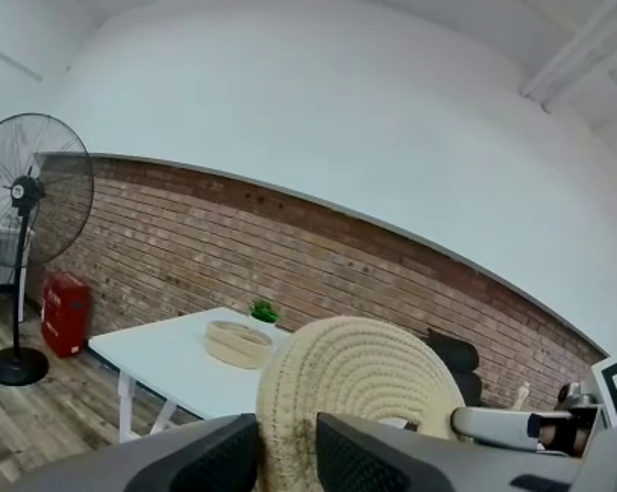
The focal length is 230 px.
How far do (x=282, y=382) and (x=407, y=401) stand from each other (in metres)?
0.104

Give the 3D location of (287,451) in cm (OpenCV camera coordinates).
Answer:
(-0.8, 10.0, 8.3)

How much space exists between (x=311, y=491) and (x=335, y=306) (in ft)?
3.608

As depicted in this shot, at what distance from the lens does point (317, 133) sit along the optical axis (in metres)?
1.151

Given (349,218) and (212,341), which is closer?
(212,341)

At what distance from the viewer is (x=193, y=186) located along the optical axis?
4.189 feet

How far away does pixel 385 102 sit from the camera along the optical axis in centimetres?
116.0

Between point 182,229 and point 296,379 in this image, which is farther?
point 182,229

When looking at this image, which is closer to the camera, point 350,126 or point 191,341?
point 191,341

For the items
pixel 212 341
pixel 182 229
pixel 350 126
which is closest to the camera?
pixel 212 341

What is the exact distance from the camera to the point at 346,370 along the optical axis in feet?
0.421

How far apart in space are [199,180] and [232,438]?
143.6 centimetres

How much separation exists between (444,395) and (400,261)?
1.084 meters

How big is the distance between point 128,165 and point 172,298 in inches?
39.80

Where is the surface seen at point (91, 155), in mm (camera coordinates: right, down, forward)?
(-1530, -766, 1262)

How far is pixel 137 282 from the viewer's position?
120.0 cm

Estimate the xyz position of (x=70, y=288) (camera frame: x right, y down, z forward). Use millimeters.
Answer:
(-1517, 183, 1009)

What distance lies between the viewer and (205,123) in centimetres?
119.8

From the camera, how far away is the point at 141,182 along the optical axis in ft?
4.270

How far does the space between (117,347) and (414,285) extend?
127.3 cm

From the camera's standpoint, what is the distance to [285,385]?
10.5 cm

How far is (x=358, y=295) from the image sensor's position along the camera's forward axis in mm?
1155

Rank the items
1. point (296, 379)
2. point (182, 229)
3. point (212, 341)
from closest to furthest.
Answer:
point (296, 379) < point (212, 341) < point (182, 229)
